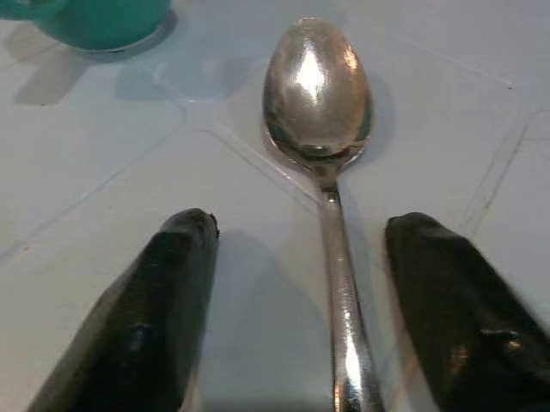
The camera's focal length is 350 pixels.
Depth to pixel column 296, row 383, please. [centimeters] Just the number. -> 8
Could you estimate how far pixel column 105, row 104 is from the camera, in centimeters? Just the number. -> 15
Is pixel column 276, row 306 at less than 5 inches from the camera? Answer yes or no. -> yes
